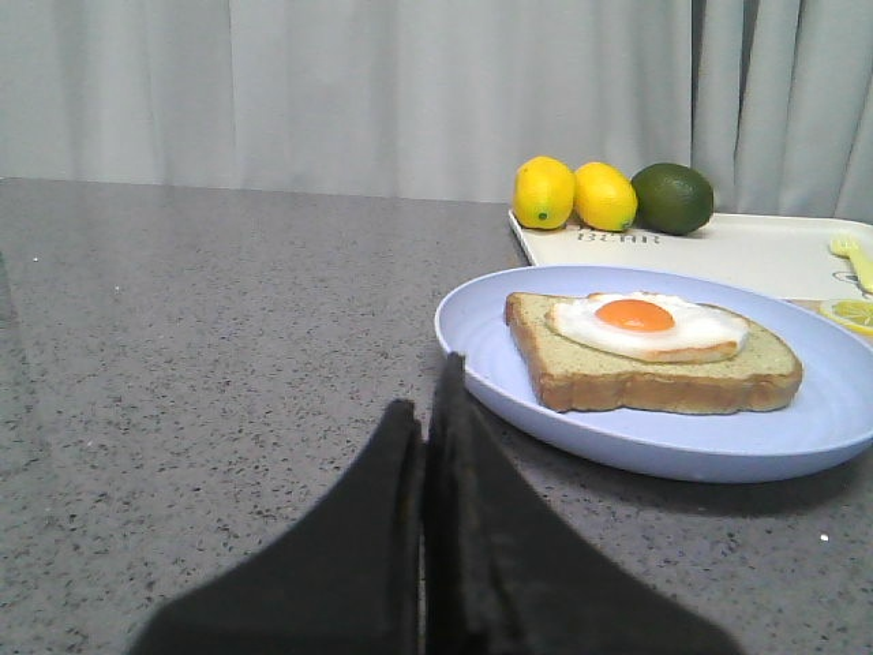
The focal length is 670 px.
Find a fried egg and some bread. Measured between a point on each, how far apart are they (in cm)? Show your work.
Fried egg: at (644, 326), depth ≈ 34.1 cm
Bread: at (574, 375), depth ≈ 31.3 cm
Offset across the image ≈ 4.7 cm
Depth offset = 34.1 - 31.3 = 2.8 cm
Total distance = sqrt(offset across the image^2 + depth offset^2) = sqrt(4.7^2 + 2.8^2) = 5.5 cm
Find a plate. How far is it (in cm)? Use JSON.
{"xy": [805, 437], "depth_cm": 30.6}
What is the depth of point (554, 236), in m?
0.64
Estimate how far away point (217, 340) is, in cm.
38.7
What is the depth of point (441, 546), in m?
0.09
